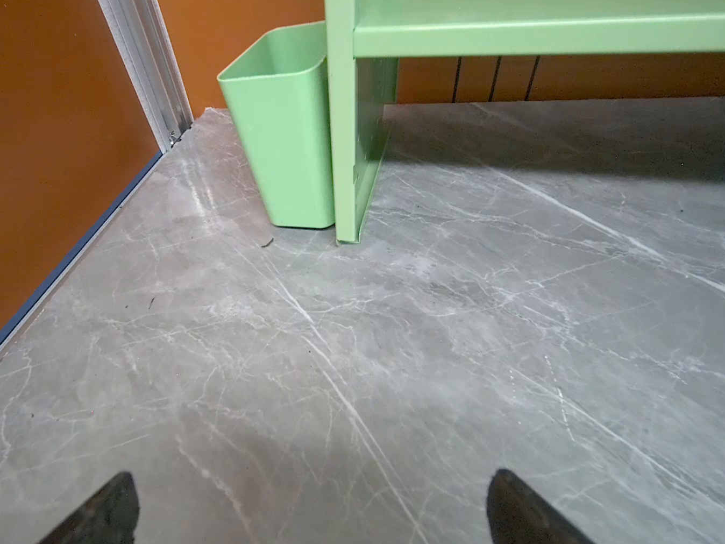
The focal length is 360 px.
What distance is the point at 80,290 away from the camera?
0.758ft

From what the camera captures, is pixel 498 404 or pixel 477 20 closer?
pixel 477 20

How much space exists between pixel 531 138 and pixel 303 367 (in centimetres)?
28.7

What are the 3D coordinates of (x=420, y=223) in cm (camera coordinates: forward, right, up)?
(27.2, 3.9, 3.2)

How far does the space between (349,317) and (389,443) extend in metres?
0.07

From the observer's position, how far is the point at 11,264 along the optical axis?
252 millimetres

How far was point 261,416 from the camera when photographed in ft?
0.57

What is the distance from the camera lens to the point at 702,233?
261 mm

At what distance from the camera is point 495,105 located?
1.303 feet

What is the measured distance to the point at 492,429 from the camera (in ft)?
0.57

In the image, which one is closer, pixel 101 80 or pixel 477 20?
pixel 477 20

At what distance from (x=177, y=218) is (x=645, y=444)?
0.32 meters

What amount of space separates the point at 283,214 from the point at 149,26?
30.8 centimetres

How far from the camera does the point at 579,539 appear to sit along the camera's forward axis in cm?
7.3

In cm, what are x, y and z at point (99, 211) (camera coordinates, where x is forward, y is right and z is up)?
(33.6, -26.7, 5.8)

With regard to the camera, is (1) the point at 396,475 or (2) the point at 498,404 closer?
(1) the point at 396,475

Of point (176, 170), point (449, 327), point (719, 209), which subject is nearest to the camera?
point (449, 327)

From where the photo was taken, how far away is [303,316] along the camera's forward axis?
216mm

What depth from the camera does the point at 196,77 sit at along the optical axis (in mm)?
428

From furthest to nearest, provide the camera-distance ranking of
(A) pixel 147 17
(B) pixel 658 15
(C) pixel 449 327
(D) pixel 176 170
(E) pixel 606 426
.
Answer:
1. (A) pixel 147 17
2. (D) pixel 176 170
3. (C) pixel 449 327
4. (E) pixel 606 426
5. (B) pixel 658 15

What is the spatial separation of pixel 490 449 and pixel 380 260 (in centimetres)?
12.3

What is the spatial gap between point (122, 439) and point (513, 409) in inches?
7.55

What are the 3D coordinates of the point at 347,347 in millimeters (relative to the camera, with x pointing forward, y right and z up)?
(202, -10, -40)
